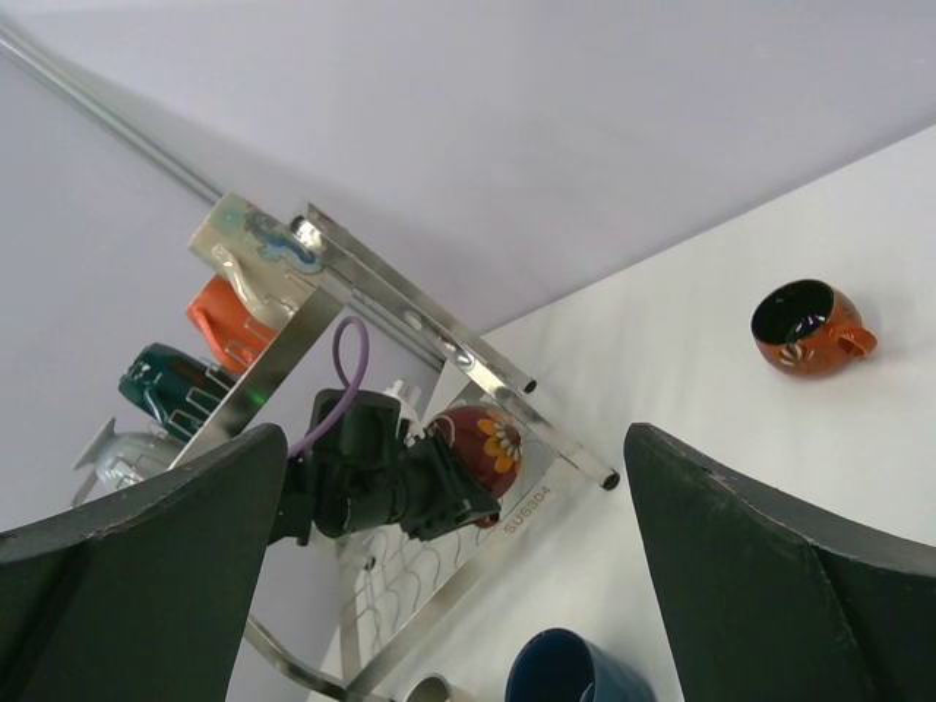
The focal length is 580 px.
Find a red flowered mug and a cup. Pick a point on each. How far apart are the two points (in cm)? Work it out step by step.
Red flowered mug: pixel (483, 435), depth ~ 60.9 cm
Cup: pixel (808, 350), depth ~ 47.3 cm
Gap in the image plane ~ 28.1 cm
Depth gap = 60.9 - 47.3 = 13.6 cm
Straight-line distance = sqrt(gap in the image plane**2 + depth gap**2) = sqrt(28.1**2 + 13.6**2) = 31.2 cm
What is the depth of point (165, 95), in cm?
87.1
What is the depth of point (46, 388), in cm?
76.5
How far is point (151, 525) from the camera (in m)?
0.085
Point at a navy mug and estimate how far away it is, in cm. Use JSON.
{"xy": [557, 669], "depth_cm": 46.7}
